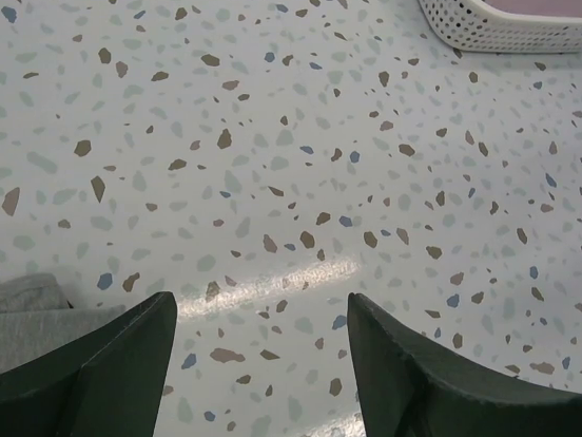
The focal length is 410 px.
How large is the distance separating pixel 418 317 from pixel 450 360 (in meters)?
0.363

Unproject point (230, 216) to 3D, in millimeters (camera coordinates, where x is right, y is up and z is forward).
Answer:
(-61, 1, 413)

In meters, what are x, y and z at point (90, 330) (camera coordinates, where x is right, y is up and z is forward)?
(-0.153, -0.086, 0.306)

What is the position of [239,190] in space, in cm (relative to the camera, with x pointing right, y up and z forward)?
(-5.3, 2.9, 42.5)

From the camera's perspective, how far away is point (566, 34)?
57.6cm

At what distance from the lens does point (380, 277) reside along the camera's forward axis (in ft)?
1.420

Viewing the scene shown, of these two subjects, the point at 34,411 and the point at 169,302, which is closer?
the point at 34,411

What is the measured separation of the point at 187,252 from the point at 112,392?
306 mm

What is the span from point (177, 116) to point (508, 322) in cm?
42.6

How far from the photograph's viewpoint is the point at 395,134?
504 mm

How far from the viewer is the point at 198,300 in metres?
0.377

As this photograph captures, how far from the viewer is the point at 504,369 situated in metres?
0.433

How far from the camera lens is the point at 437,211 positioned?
480 millimetres

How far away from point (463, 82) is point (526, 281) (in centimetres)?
27.4

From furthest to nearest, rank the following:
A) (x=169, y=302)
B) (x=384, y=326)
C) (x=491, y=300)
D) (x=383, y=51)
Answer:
(x=383, y=51) > (x=491, y=300) > (x=169, y=302) > (x=384, y=326)

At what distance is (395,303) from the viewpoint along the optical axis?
0.427 m

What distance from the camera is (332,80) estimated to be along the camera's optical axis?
0.507 metres

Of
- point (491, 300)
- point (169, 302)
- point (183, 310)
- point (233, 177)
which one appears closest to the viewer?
point (169, 302)

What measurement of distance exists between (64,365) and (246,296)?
0.313 m

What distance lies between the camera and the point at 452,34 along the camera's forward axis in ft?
1.823

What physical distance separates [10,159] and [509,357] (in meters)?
0.542

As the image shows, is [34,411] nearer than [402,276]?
Yes

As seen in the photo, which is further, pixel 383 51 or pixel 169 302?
pixel 383 51
